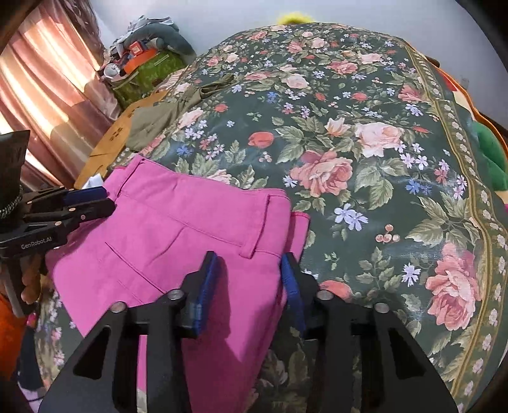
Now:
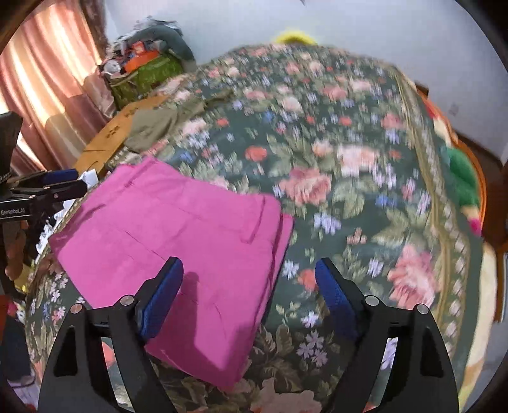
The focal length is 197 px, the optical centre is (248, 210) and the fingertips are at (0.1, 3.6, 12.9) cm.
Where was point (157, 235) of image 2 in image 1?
[143, 251]
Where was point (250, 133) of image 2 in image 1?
[252, 116]
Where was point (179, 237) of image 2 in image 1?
[166, 252]
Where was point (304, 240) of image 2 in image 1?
[324, 241]
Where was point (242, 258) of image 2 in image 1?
[242, 273]
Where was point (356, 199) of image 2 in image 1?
[383, 184]
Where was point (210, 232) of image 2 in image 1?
[204, 242]
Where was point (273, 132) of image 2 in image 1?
[278, 113]
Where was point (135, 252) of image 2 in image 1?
[118, 272]
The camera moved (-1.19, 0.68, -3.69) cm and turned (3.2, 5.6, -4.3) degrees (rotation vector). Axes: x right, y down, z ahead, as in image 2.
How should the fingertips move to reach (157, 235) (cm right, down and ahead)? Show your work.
In image 1: (143, 251)
Lens distortion: too large to triangulate
Depth by eye ~ 15.7 cm
Right of the camera ~ -7.9 cm
Down from the camera ~ 2.1 cm
Offset = (right, down, depth) - fingertips = (-7.9, 2.1, 15.7) - (0.1, 3.6, 12.9) = (-8.0, -1.5, 2.8) cm
Between the fingers? no
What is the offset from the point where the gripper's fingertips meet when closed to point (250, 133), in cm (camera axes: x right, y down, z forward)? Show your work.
In image 1: (252, 116)
Lens distortion: too large to triangulate
Depth by eye ~ 27.3 cm
Right of the camera ~ 0.3 cm
Down from the camera ~ -11.4 cm
Offset = (right, down, depth) - fingertips = (0.3, -11.4, 27.3) - (0.1, 3.6, 12.9) = (0.2, -15.0, 14.4) cm
Between the fingers? no
